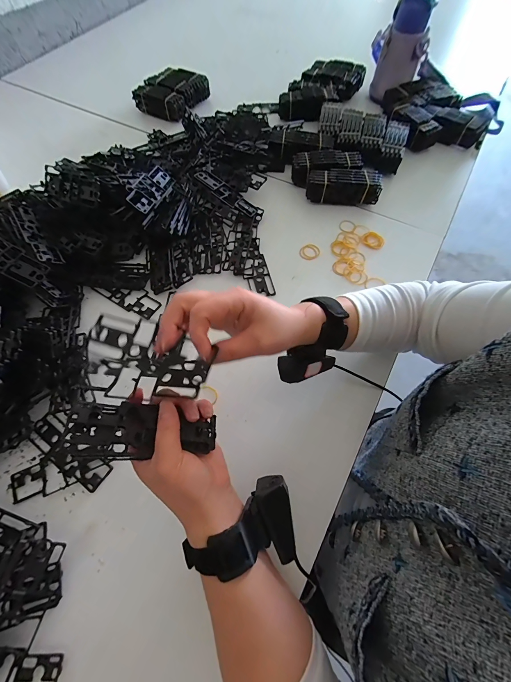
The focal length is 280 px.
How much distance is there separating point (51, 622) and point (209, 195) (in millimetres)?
589

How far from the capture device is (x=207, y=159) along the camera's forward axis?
56.0 centimetres

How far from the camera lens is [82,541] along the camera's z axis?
306 millimetres

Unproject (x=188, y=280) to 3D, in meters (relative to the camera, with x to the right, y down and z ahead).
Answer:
(-0.109, -0.098, 0.451)

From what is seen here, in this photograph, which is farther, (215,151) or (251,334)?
(215,151)

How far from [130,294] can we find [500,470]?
0.48 meters

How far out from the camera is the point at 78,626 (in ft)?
0.91

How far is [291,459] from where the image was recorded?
0.40 m

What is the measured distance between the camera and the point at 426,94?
0.64 metres

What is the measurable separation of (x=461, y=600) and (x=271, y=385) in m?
0.28

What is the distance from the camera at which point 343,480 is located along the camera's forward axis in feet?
1.26

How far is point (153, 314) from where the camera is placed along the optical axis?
435mm

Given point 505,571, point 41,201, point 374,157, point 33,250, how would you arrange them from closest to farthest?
point 505,571 → point 33,250 → point 41,201 → point 374,157

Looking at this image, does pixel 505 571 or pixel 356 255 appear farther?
pixel 356 255

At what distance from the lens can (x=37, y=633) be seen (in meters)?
0.27

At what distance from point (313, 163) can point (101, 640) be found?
0.73m

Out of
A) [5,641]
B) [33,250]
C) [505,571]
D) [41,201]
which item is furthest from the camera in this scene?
[41,201]

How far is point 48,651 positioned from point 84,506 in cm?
11.9

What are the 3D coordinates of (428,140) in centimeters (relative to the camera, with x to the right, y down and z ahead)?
(37.1, -43.0, 59.8)

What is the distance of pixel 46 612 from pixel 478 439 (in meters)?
0.43

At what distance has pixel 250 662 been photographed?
0.708 feet

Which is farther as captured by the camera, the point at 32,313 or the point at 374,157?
the point at 374,157

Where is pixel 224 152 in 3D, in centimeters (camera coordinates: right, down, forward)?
(-6.2, -37.8, 56.0)
